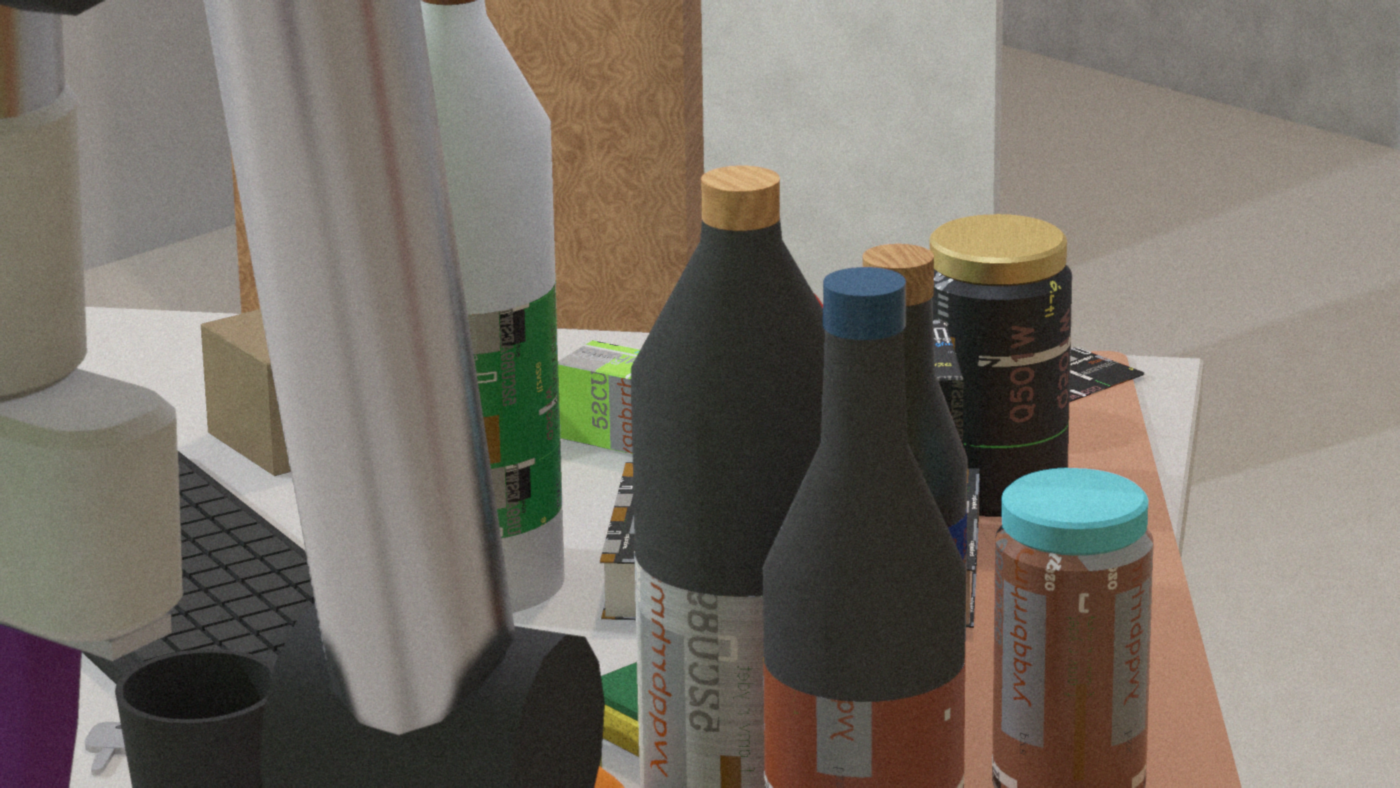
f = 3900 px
Question: i need the depth for the jar seen at 1072,632
Options: 2.84m | 1.62m
Answer: 1.62m

Question: Is point 240,159 farther from the camera than the bottle seen at 718,481?
Options: No | Yes
Answer: No

Question: What depth does the camera see point 301,697 at?
Options: 1.37m | 0.72m
Answer: 1.37m

Question: Let me know how far beyond point 780,253 point 969,686 sits along the viewing direction.
Options: 0.18m | 0.11m | 0.29m
Answer: 0.29m

